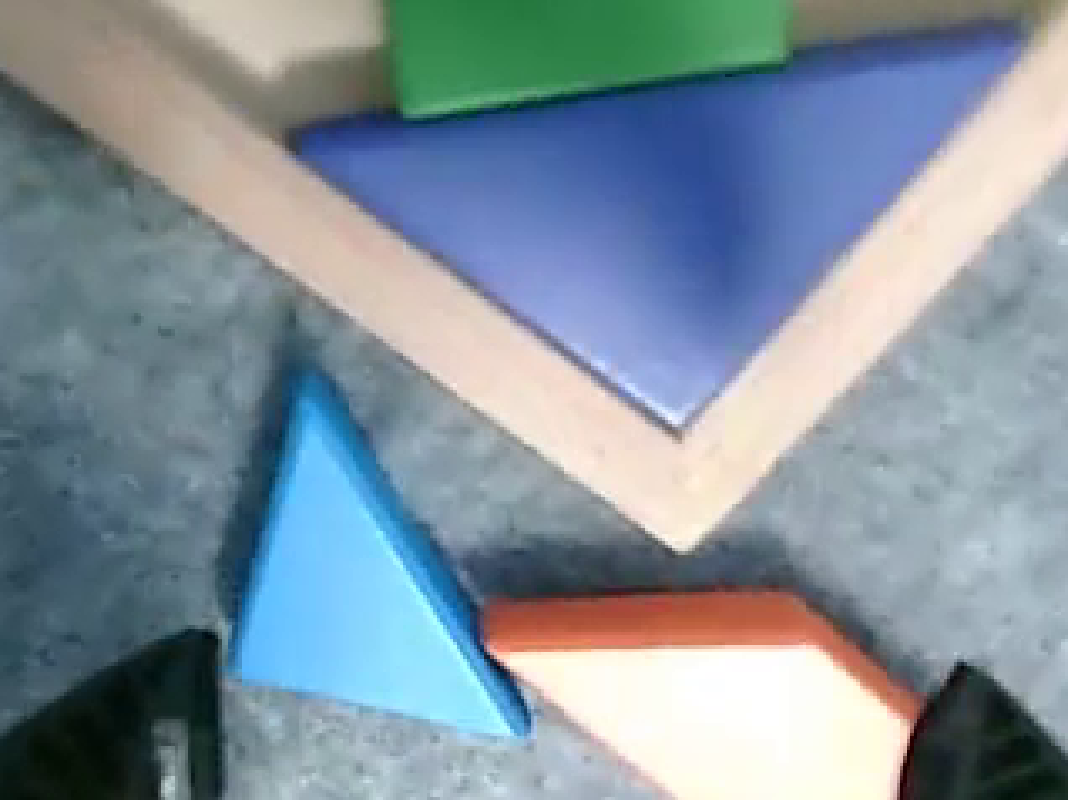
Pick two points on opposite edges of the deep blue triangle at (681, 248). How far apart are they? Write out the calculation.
Physical size ≈ 3.2 cm
Opposite edges: (657, 85), (704, 405)
Apparent size = sqrt((704 - 657)^2 + (405 - 85)^2) = 323 px
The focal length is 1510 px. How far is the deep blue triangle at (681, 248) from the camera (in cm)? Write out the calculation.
Depth = focal length * physical size / apparent size = 1510 * 3.2 / 323 = 15.0 cm
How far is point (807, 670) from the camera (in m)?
0.159
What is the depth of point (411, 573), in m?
0.157
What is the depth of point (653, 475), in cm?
15.3
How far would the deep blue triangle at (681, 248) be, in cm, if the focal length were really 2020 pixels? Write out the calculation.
Depth = focal length * physical size / apparent size = 2020 * 3.2 / 323 = 20.0 cm
